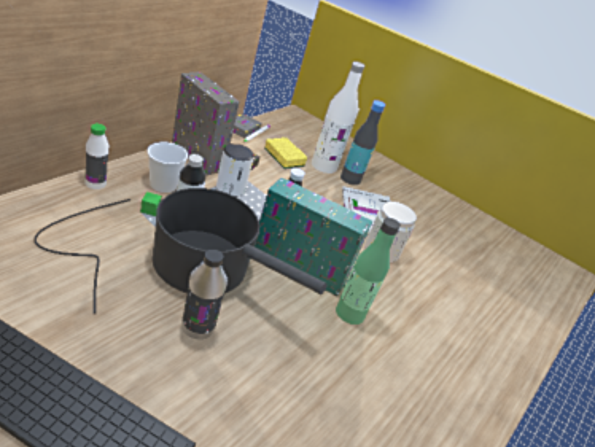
what is distance of the cup at column 166, row 172 to the camera About 1196 mm.
What depth does the camera see the bottle at column 96, row 158 at? About 1134 mm.
Camera distance of the surface at column 178, row 140? About 1395 mm.
closer to camera: the surface at column 150, row 430 or the surface at column 346, row 298? The surface at column 150, row 430.
What's the camera depth reading for the surface at column 182, row 291? About 1006 mm.
Tell me the distance from the camera to the surface at column 215, row 274. About 859 mm.
From where this photo was taken, how far away is the surface at column 164, row 126? About 1696 mm.
distance from camera to the surface at column 311, row 258? About 1095 mm.
